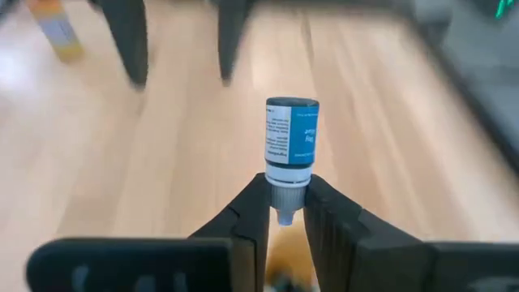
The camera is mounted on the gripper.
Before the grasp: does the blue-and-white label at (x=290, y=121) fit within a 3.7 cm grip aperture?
yep
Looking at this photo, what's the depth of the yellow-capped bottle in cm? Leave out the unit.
33.6
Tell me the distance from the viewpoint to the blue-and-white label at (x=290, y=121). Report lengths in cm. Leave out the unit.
9.3
